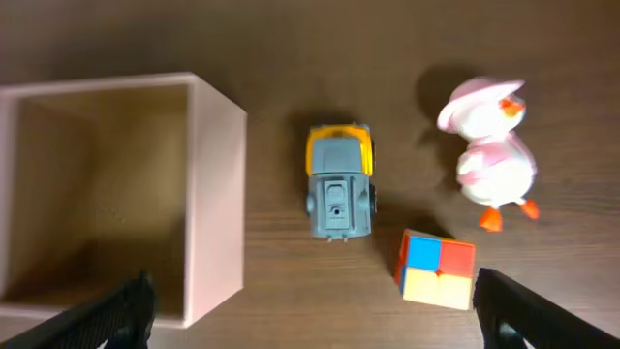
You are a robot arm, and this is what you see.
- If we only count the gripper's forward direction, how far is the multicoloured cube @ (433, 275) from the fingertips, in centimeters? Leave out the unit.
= 12.0
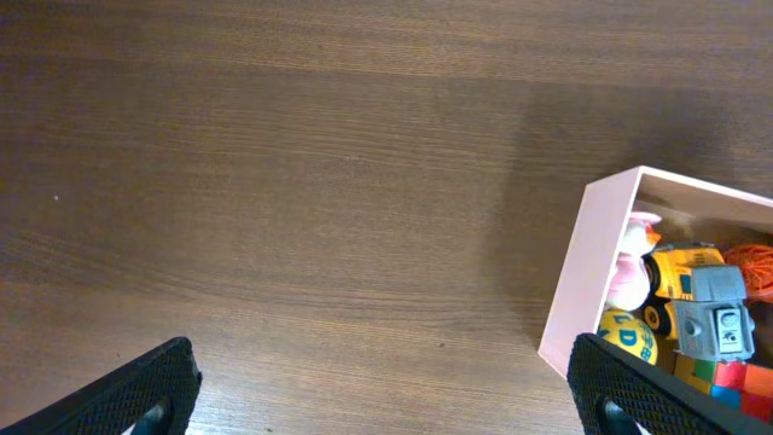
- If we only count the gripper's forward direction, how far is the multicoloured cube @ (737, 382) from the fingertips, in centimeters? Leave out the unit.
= 17.3
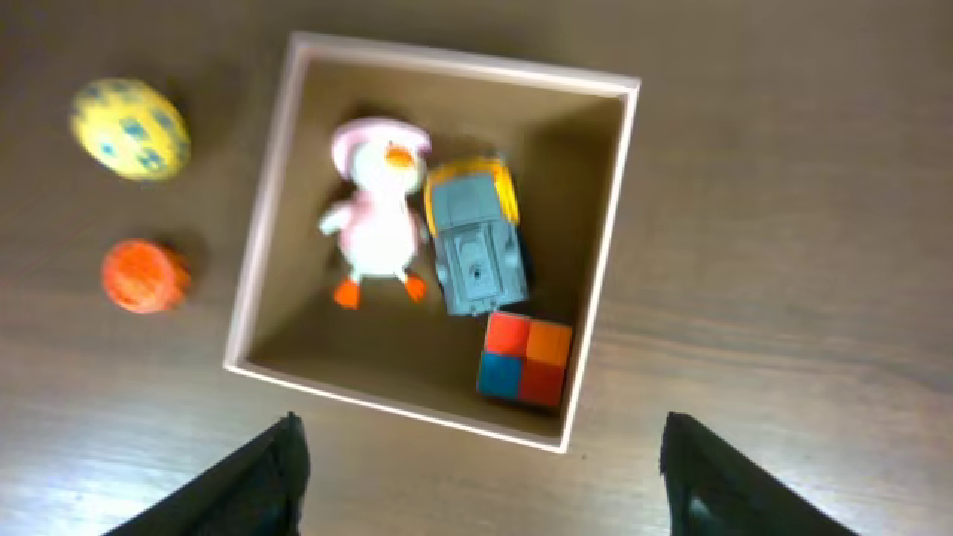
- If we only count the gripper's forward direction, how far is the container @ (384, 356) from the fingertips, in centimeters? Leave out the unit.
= 22.2
